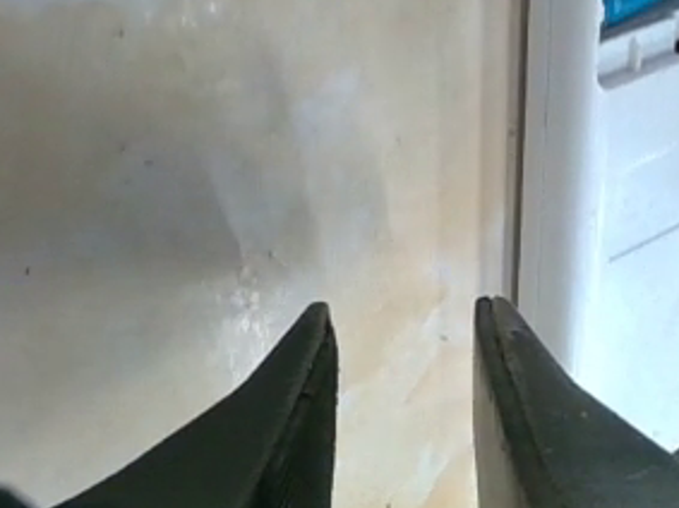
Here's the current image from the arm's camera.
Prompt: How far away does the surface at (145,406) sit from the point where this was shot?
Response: 15.7 centimeters from the camera.

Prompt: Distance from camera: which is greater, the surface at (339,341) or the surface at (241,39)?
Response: the surface at (339,341)

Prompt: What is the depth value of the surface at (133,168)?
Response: 13.8 centimeters or so.

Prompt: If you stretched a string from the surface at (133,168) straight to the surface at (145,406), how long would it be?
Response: Estimated: 3.9 centimeters.

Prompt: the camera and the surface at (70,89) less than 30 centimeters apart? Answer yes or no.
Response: Yes

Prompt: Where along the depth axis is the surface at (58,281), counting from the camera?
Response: Depth: 13.9 centimeters.

